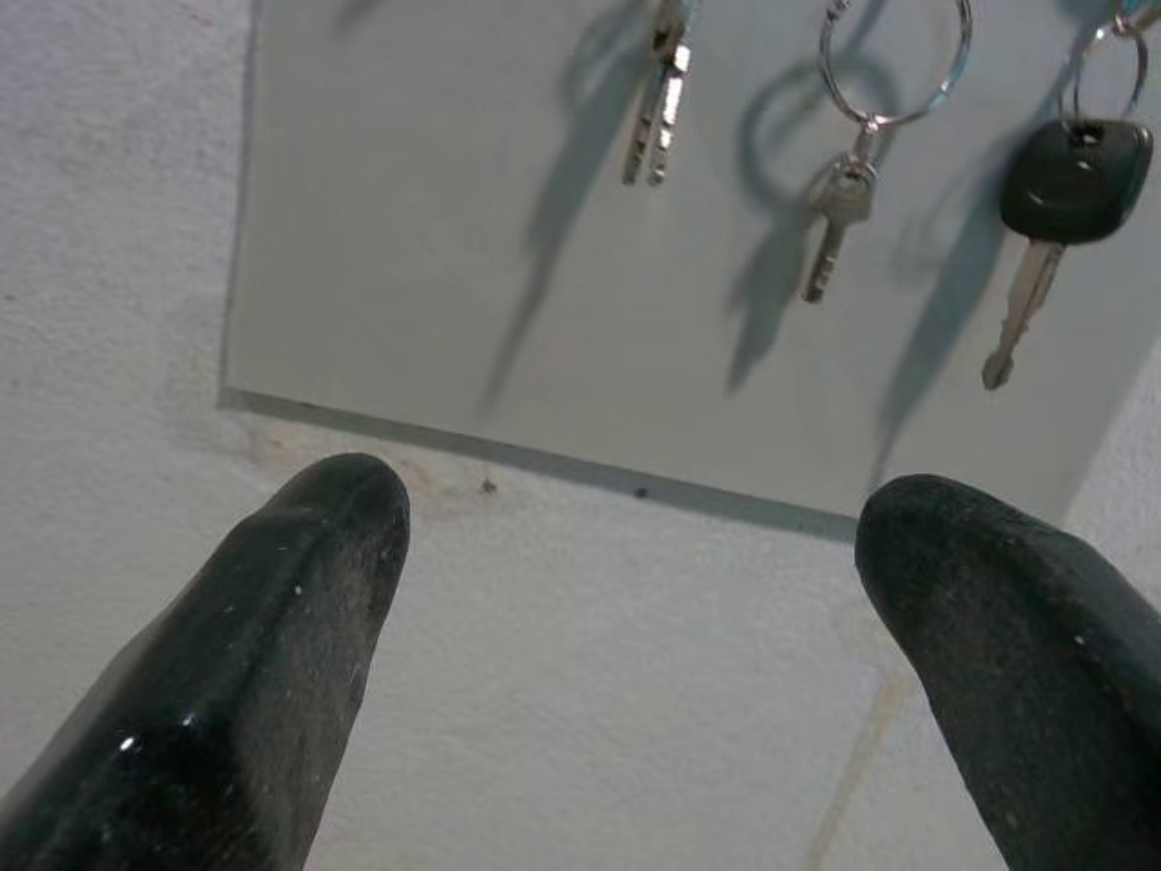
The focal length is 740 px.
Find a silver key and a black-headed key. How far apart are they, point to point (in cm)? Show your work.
Silver key: pixel (1042, 262), depth ≈ 22.9 cm
Black-headed key: pixel (1074, 182), depth ≈ 21.4 cm
Difference across the image ≈ 2.0 cm
Depth difference = 22.9 - 21.4 = 1.5 cm
Straight-line distance = √(difference across the image² + depth difference²) = √(2.0² + 1.5²) = 2.5 cm
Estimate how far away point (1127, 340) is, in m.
0.240
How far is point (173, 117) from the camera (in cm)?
21.3
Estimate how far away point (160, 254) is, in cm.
22.8
